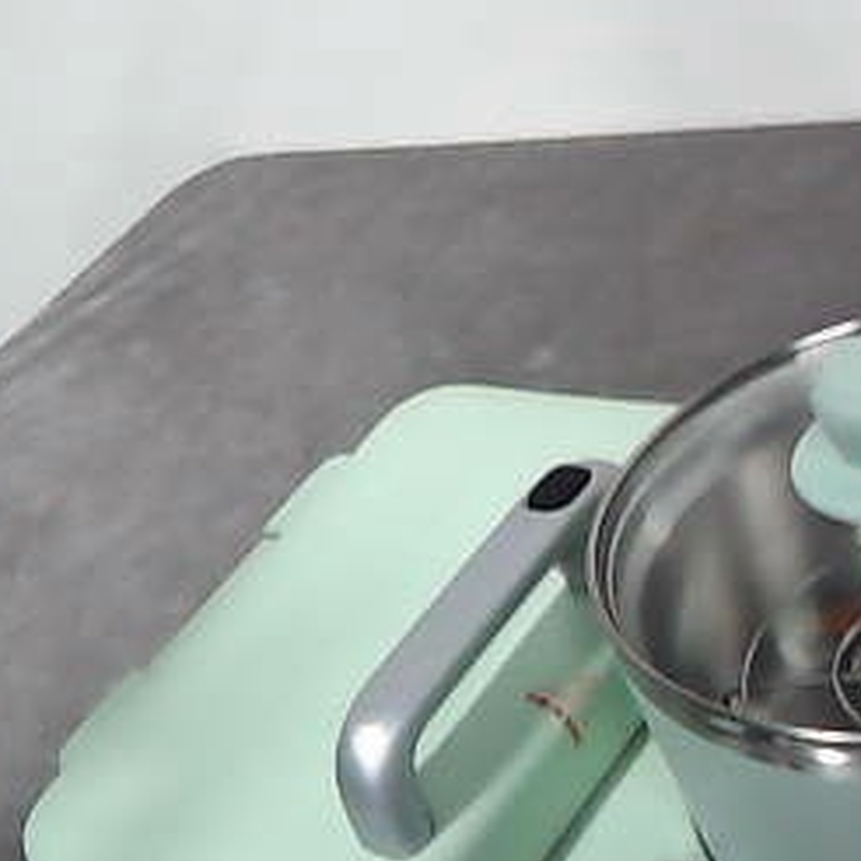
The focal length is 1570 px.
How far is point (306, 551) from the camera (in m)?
0.573
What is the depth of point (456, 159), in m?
0.963
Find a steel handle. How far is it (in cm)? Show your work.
Position in the image: (376, 771)
Endpoints: (355, 832), (577, 463)
Apparent size = sqrt((577 - 355)^2 + (832 - 463)^2) = 431 px
Actual size: about 13.0 cm
Depth = focal length * actual size / apparent size = 1570 * 13.0 / 431 = 47.4 cm
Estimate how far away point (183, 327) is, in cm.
96.2
